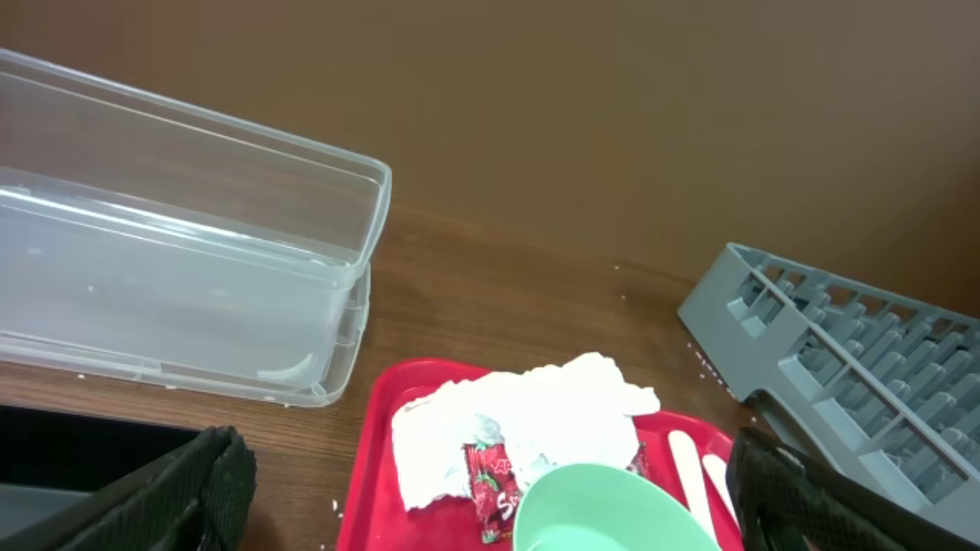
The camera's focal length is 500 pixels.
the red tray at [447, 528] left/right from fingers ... 23 millimeters to the left.
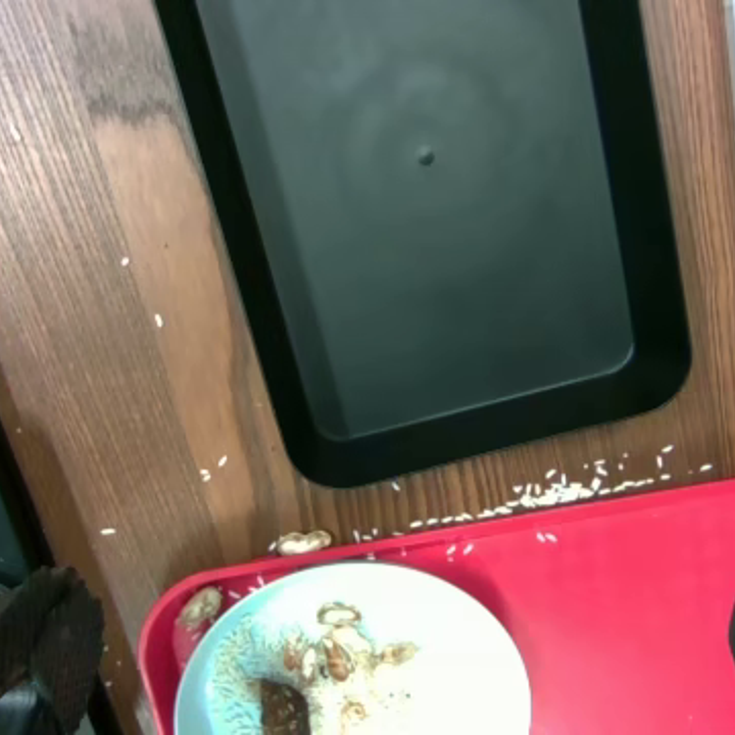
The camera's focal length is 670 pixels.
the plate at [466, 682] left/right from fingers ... 27 millimeters to the right.
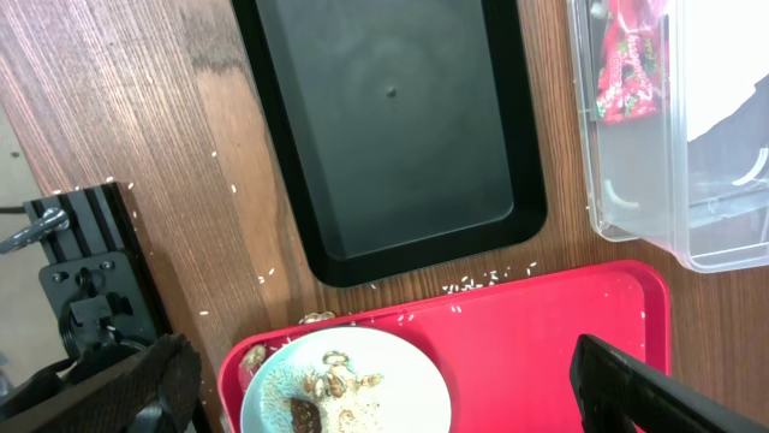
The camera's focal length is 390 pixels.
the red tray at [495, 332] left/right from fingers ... 101 millimeters to the right.
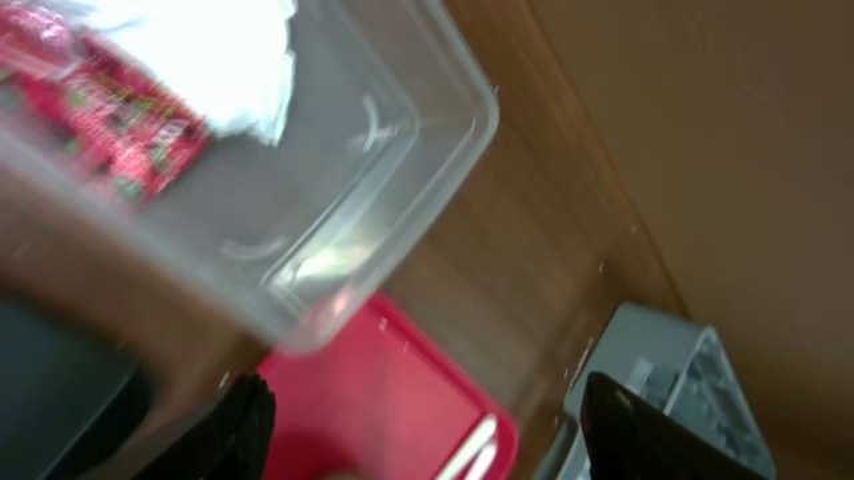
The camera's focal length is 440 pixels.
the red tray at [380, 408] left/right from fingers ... 39 millimeters to the left.
